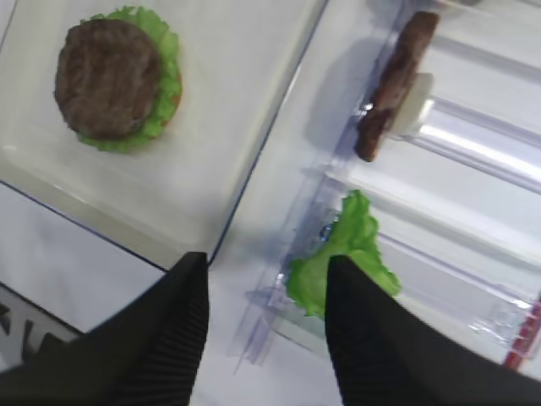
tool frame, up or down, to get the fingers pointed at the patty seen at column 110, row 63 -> Move the gripper up.
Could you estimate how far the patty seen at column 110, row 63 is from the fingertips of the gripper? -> Distance from the fingertips to the patty seen at column 110, row 63: 256 mm.
